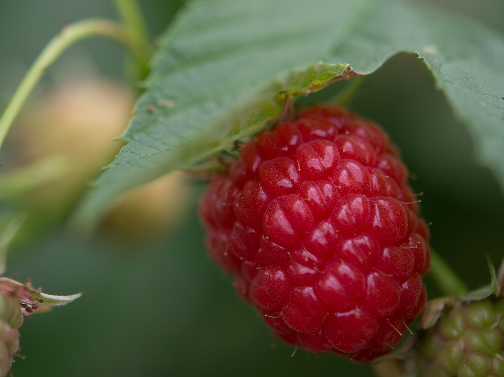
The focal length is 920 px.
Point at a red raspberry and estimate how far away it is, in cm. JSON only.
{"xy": [323, 233], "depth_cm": 7.4}
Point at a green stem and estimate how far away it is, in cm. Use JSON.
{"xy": [15, 107], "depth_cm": 8.1}
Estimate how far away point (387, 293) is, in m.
0.073
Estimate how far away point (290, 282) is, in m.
0.075
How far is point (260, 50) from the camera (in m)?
0.093
